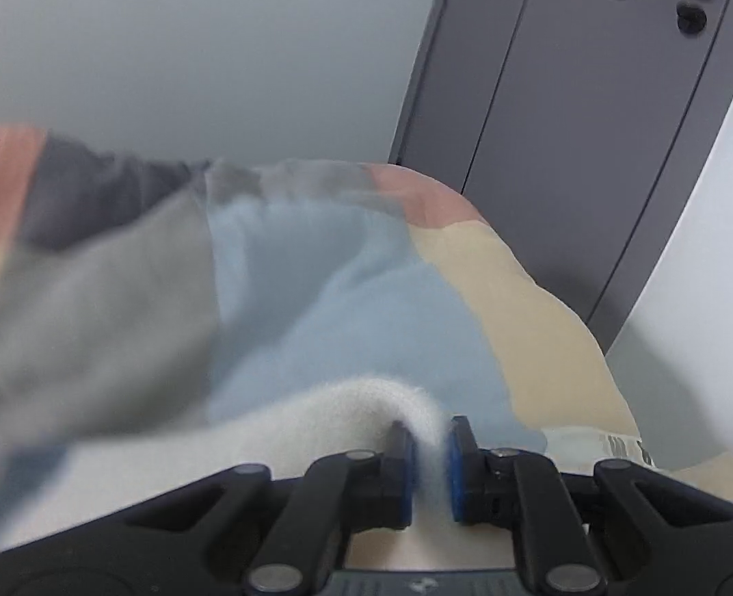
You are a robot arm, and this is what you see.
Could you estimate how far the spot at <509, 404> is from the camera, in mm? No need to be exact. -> about 252 millimeters
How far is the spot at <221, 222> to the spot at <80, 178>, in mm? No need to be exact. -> about 123 millimeters
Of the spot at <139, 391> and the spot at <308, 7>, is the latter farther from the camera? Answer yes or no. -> yes
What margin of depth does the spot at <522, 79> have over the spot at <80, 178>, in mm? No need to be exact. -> about 657 millimeters
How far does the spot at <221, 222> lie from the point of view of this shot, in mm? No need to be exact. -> about 298 millimeters
